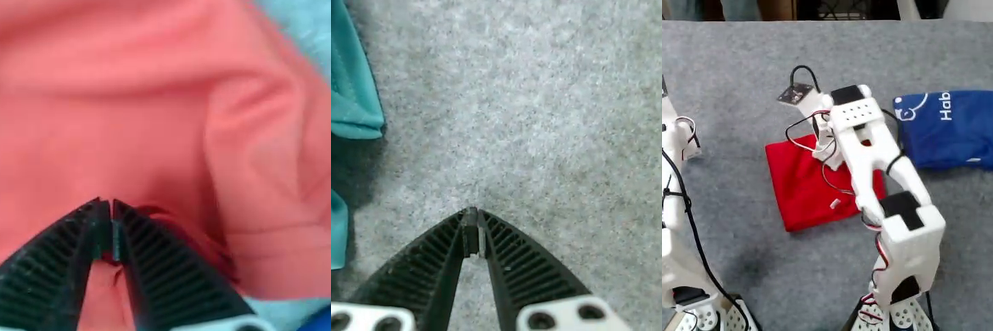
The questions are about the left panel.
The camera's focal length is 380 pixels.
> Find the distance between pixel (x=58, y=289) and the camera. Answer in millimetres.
90 mm.
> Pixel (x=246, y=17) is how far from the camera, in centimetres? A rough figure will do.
12 cm.
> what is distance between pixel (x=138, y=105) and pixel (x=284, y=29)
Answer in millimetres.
54 mm.
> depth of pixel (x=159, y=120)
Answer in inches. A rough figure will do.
5 in.
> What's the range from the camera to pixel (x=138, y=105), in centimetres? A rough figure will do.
13 cm.
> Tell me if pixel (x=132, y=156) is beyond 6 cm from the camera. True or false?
True.
